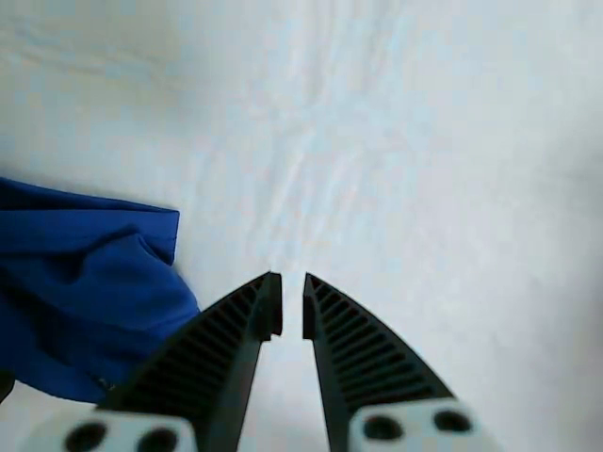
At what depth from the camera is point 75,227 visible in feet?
0.540

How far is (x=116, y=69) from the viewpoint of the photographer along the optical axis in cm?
15.9

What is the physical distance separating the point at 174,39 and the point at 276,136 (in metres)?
0.050

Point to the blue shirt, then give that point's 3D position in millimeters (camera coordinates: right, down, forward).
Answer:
(76, 293), at (-86, 26, 164)

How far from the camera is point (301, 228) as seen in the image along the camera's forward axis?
0.610 feet

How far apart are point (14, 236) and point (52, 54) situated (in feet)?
0.226

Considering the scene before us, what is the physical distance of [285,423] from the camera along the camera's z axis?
0.766 feet

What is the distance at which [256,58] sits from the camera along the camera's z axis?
157 mm

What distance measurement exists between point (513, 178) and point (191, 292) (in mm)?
146

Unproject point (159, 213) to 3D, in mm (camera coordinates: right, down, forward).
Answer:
(-59, -5, 176)

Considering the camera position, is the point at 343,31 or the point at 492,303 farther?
the point at 492,303

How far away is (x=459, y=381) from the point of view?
22.3cm

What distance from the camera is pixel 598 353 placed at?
215 mm

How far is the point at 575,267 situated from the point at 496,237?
0.138 feet

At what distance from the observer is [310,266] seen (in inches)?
7.63

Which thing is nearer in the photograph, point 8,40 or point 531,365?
point 8,40

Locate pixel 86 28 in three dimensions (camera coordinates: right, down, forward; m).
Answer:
(-0.078, -0.071, 0.153)
